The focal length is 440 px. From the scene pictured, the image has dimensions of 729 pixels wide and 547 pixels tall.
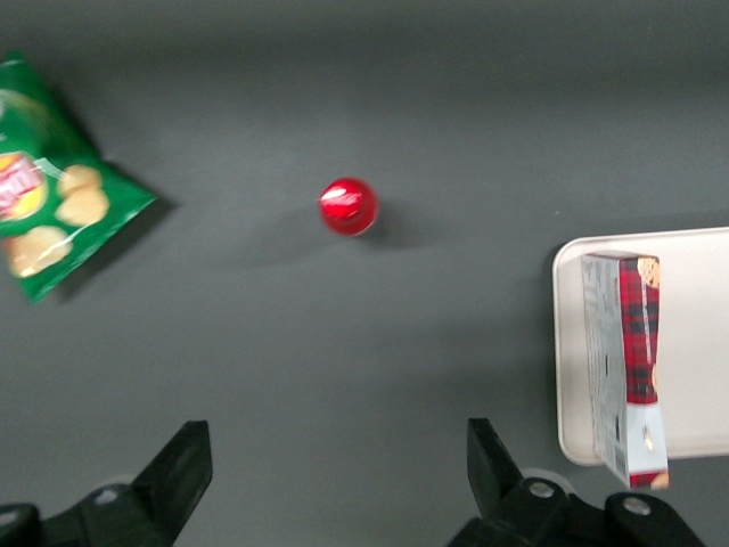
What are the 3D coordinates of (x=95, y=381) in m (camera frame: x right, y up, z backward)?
(-0.311, -0.116, -0.502)

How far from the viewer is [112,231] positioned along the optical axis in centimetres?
46.7

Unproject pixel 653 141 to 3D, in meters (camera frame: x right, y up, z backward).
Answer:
(0.317, 0.153, -0.487)

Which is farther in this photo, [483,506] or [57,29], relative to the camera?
[57,29]

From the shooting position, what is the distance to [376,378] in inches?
19.94

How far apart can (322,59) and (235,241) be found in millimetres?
219

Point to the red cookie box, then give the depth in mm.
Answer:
(623, 365), 412 mm

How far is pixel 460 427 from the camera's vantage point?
0.513 m

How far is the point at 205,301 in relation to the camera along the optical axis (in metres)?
0.496

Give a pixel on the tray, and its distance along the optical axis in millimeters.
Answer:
[695,341], 504 millimeters

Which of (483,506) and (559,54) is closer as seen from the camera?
(483,506)

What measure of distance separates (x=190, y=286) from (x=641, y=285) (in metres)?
0.455

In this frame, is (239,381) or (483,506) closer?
(483,506)

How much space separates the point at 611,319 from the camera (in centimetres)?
43.2

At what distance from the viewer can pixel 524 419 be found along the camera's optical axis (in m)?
0.513

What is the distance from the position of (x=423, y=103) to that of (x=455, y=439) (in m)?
0.382

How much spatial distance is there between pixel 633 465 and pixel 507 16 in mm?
470

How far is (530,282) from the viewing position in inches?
19.62

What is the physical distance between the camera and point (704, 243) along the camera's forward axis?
495 millimetres
